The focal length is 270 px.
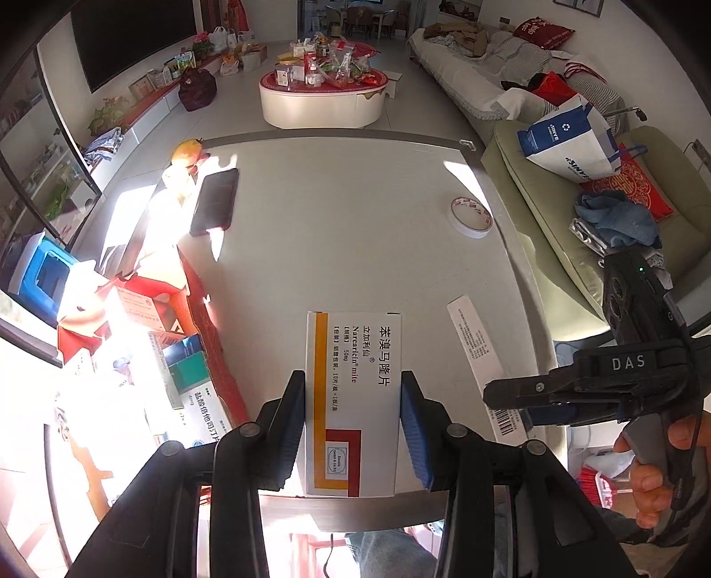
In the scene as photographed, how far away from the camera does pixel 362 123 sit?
1.223 metres

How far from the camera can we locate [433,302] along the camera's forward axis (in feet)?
1.122

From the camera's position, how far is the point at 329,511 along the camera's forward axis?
0.230m

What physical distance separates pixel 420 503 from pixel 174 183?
1.955 ft

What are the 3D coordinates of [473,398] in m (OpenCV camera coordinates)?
(0.143, 0.106, 0.288)

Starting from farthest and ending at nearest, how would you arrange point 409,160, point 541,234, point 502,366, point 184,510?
1. point 541,234
2. point 409,160
3. point 502,366
4. point 184,510

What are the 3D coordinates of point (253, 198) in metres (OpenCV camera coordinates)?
(-0.163, -0.182, 0.406)

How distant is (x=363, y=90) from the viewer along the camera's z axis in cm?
100.2

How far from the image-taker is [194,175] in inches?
16.72

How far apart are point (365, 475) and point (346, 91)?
140.1cm

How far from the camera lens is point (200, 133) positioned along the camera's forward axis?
1.325m

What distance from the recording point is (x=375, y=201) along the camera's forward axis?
41.5cm

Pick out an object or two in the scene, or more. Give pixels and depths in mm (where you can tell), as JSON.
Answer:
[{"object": "phone", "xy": [215, 202], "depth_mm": 392}, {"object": "tabletop", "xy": [355, 222], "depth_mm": 392}, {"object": "tape roll", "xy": [472, 217], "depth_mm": 407}, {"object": "red carton", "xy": [208, 324]}, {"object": "paper strip", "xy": [478, 351], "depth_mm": 317}]

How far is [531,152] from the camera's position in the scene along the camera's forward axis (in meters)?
0.651

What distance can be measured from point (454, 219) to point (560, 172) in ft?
2.177

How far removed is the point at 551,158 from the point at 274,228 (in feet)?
2.855

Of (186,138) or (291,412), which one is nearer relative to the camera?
(291,412)

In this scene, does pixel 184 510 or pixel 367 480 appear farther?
pixel 367 480
